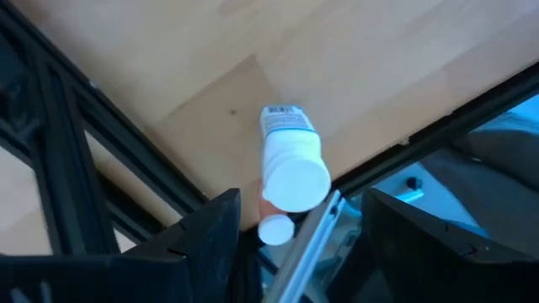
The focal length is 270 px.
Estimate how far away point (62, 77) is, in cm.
17.4
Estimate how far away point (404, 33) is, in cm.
20.5
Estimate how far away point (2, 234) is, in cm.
26.4
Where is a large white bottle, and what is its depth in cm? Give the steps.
Pixel: (290, 160)
Opposite edges: (263, 159), (322, 157)
Span in the image = sqrt((322 - 263)^2 + (159 - 157)^2) = 59 px
True span: about 3.7 cm
Distance from the camera = focal length * true span / span in the image = 270 * 3.7 / 59 = 16.9 cm
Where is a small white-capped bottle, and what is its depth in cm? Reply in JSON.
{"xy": [275, 229], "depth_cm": 20.9}
